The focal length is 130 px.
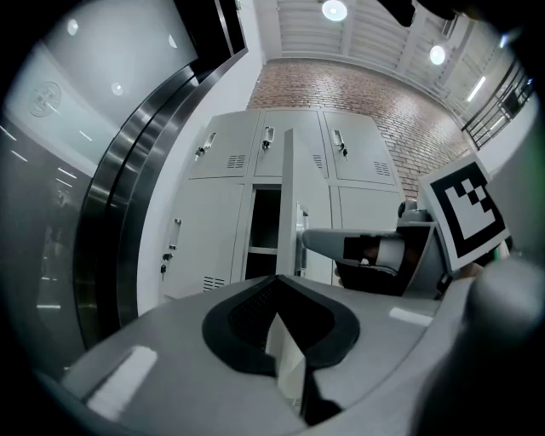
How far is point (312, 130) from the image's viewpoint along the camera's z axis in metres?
0.483

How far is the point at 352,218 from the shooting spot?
1.197ft

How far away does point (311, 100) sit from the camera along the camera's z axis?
116.9cm

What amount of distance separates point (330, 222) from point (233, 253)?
29.9 cm

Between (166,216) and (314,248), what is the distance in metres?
0.540

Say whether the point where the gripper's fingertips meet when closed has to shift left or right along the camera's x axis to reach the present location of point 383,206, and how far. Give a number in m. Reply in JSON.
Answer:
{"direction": "right", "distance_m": 0.373}

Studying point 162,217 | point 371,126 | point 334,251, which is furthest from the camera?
point 371,126

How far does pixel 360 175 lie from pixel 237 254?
0.500 meters

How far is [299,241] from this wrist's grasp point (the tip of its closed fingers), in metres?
0.041

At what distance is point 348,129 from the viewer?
1.551ft

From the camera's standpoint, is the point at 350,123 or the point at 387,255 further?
the point at 350,123

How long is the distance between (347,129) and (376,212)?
1.310 feet

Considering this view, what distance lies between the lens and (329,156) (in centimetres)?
43.7

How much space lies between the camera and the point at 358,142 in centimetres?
44.8

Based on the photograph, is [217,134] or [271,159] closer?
[271,159]

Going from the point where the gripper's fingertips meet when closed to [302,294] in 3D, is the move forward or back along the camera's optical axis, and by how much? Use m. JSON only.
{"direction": "back", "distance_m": 0.035}

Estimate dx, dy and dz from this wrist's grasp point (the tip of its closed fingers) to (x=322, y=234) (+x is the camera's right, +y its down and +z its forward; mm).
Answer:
(37, -37, 4)

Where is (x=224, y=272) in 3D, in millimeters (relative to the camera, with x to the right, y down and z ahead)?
(-146, 166, 351)

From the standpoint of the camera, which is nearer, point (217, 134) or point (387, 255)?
point (387, 255)

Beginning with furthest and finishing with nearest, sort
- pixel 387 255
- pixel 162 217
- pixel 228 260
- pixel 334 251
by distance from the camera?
pixel 162 217 > pixel 228 260 > pixel 334 251 > pixel 387 255

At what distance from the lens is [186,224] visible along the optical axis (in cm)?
40.5

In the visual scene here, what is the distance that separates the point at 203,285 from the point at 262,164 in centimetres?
45.5

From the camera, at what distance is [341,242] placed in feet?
0.329

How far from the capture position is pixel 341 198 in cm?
38.6

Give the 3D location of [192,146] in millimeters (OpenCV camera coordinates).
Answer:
(-395, -344, 517)

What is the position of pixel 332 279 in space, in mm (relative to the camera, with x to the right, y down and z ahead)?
(165, 177, 320)

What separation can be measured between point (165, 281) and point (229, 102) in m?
1.231
